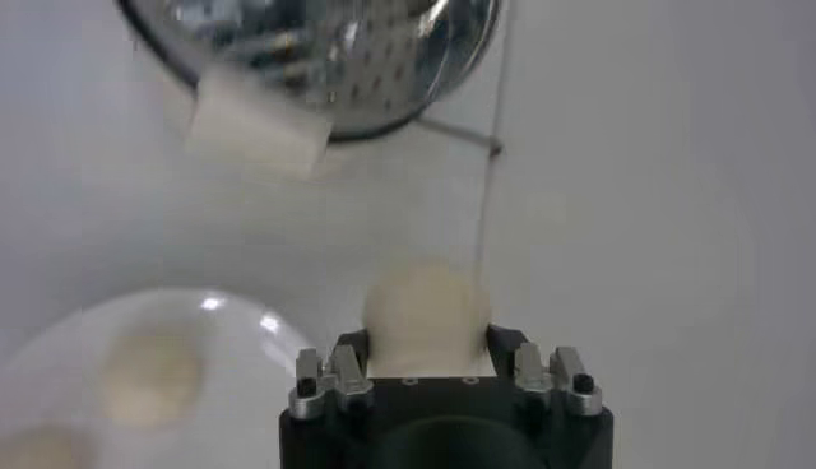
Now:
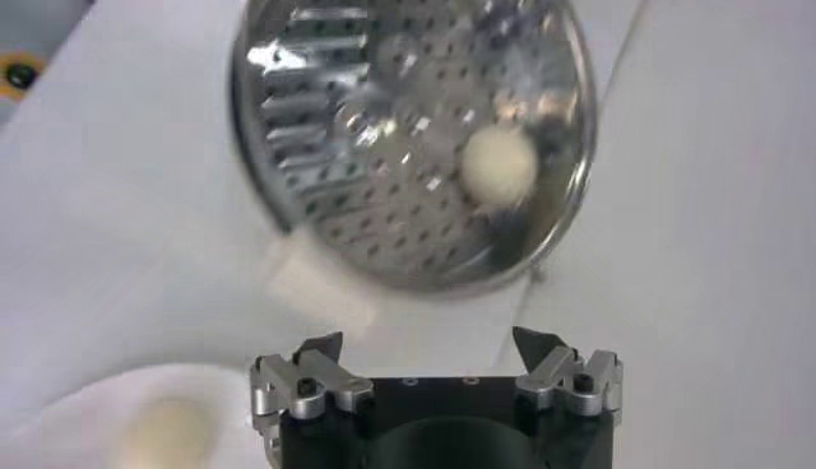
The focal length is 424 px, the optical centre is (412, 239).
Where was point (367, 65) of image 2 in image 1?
out of view
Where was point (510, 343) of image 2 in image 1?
[484, 228]
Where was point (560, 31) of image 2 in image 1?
out of view
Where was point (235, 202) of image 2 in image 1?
[160, 127]
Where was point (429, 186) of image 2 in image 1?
[345, 40]
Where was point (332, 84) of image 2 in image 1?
out of view
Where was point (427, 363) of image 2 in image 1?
[406, 261]
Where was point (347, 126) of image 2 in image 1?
out of view
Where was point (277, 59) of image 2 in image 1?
out of view
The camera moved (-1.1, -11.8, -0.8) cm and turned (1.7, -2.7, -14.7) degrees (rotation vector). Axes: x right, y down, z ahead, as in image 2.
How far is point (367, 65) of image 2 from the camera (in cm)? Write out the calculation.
Match in image 1: out of view, so can't triangulate
Estimated depth: about 34.2 cm
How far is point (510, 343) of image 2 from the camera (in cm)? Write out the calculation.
Match in image 1: (484, 228)
Lens distortion: small
Without the rotation = (484, 228) rotated by (-1.7, 2.7, 14.7) degrees = (503, 262)
Shift in y = 262 - 343 = -81 px
Pixels from centre = 262 - 239 = 23 px
Depth = (focal length * move down - pixels from centre * move ahead) / shift = (424 * (-11.8) - 23 * (-0.8)) / (-81) = (-5003.2 - (-18.4)) / (-81) = -4984.8 / (-81) = 61.5 cm
